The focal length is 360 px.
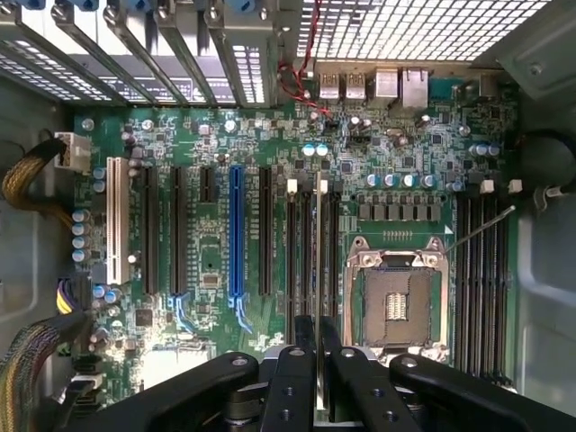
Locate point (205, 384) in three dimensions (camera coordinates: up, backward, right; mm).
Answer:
(-41, -88, -20)

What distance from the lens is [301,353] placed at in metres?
0.111

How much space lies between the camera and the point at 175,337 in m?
0.254

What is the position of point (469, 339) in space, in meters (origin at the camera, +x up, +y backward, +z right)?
(-0.088, -0.259, 0.134)

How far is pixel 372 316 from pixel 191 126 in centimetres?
18.8

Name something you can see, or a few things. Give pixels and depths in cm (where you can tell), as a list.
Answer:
- ram (318, 252)
- green motherboard (179, 135): 25.2 cm
- square CPU socket (396, 301): 25.6 cm

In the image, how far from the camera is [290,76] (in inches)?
9.09

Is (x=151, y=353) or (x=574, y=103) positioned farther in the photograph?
(x=151, y=353)

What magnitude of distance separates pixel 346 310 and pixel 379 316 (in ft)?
0.078

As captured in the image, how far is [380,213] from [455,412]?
0.173 m

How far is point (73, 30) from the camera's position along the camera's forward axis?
0.479 ft

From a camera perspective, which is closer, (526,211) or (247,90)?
(247,90)

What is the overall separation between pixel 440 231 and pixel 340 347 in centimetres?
17.3

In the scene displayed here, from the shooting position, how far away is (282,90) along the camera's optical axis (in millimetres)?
243

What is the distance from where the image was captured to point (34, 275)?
22.1 centimetres

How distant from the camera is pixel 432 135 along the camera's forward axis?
0.844ft

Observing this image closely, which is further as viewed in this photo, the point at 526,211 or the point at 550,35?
the point at 526,211

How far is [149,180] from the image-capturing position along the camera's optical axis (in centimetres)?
24.1
